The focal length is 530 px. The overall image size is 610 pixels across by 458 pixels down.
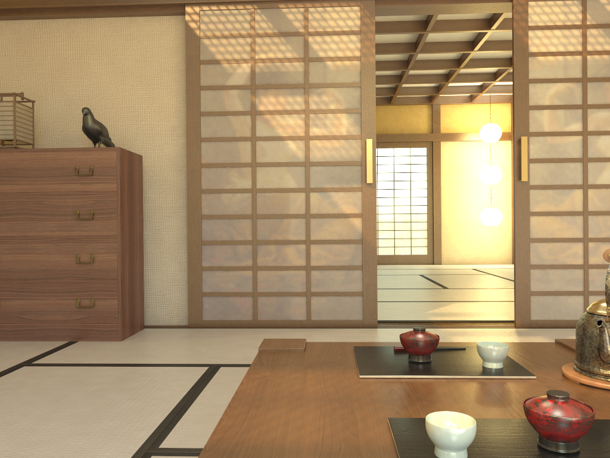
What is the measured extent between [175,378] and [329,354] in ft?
4.02

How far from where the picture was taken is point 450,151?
9.57 meters

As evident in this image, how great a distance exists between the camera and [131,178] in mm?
3420

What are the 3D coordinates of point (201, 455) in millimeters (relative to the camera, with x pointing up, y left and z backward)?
(-347, 159, -808)

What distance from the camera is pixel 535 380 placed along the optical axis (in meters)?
1.18

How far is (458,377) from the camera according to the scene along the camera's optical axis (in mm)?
1204

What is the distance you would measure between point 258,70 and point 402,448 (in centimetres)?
325

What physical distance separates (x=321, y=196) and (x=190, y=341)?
4.26 ft

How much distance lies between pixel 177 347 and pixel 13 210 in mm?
1345

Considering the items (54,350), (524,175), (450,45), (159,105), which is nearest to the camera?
(54,350)

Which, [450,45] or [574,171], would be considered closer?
[574,171]

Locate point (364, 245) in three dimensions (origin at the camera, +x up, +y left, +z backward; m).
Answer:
(-0.12, -0.41, -3.64)

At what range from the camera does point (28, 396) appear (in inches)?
85.8

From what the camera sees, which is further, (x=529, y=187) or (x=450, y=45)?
(x=450, y=45)

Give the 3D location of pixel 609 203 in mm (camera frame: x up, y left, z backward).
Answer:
(171, -2056, -3572)

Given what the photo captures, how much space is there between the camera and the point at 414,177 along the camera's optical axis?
9609 millimetres

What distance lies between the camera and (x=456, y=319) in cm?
390

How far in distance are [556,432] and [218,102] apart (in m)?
3.30

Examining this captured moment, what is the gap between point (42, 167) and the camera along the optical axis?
3.26 m

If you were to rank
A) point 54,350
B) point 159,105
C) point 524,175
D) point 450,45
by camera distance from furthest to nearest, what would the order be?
point 450,45 → point 159,105 → point 524,175 → point 54,350

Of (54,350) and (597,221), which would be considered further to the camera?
(597,221)

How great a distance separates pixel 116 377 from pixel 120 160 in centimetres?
139

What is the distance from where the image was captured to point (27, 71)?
12.7 ft
